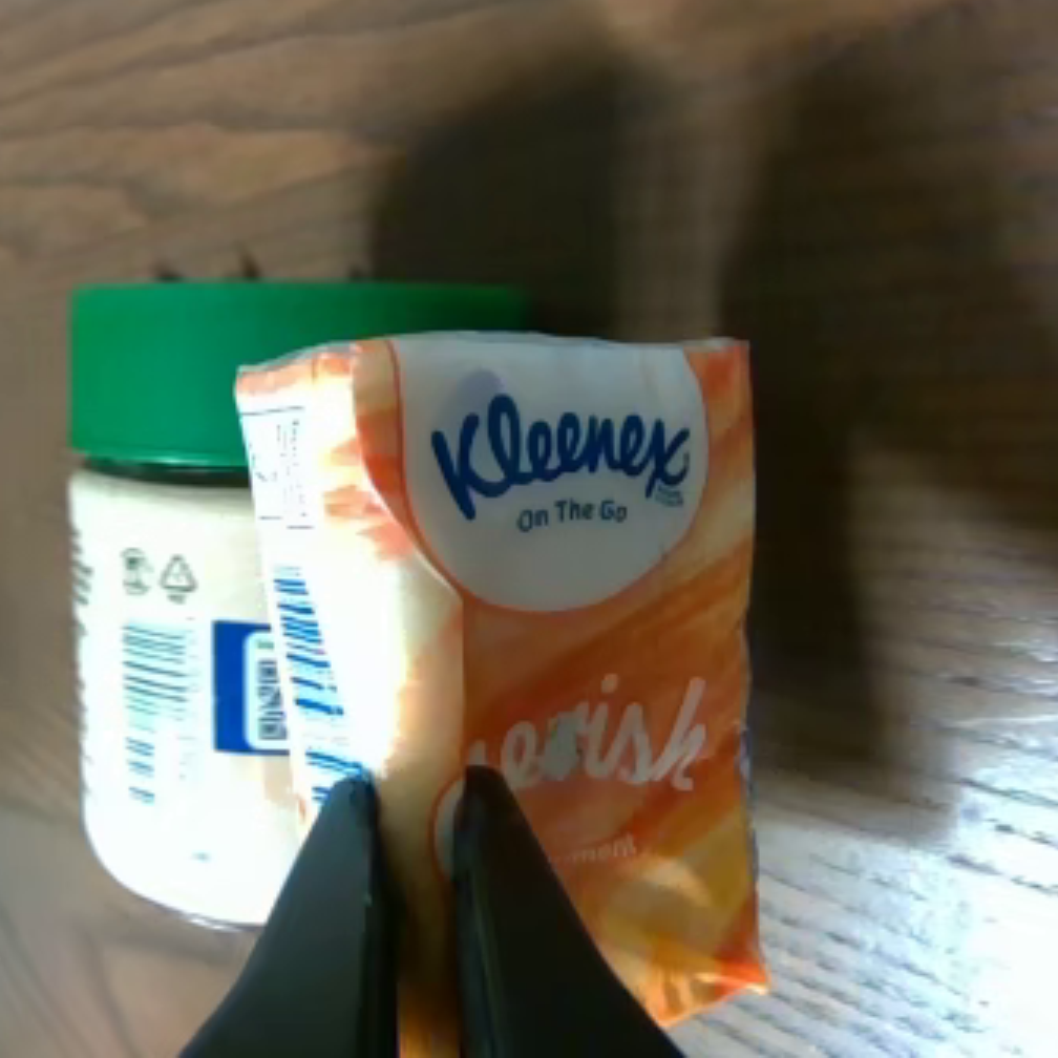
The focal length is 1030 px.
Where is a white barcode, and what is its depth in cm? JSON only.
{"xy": [159, 669], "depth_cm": 12.8}
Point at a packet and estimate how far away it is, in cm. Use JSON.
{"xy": [508, 473], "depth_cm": 9.3}
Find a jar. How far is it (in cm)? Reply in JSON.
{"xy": [193, 817], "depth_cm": 12.8}
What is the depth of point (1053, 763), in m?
0.110
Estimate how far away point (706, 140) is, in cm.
13.5
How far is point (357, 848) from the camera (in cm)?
7.7
